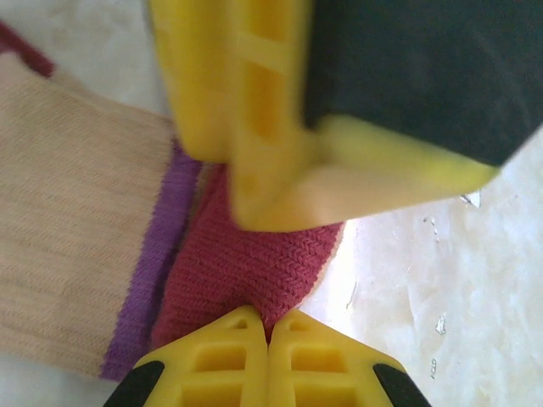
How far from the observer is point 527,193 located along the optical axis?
16.3 cm

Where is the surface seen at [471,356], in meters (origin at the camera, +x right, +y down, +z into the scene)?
(0.083, 0.060, 0.133)

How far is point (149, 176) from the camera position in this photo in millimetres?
113

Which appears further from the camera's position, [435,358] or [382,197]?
[435,358]

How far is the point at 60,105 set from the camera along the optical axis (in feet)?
0.370

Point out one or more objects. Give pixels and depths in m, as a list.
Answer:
- dark red cuff [247,262]: 0.090 m

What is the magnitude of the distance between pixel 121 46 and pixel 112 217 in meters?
0.069

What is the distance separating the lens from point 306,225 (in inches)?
2.42

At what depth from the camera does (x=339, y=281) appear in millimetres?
126

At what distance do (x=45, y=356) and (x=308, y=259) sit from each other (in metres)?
0.080

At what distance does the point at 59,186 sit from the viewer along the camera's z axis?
0.347 ft

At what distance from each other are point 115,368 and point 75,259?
0.035 m

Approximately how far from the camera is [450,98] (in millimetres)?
35

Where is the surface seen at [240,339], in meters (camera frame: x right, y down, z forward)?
(-0.006, 0.029, 0.073)

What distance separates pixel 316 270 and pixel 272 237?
14 mm

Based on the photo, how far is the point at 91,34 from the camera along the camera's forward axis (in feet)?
0.413

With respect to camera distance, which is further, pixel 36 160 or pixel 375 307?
pixel 375 307
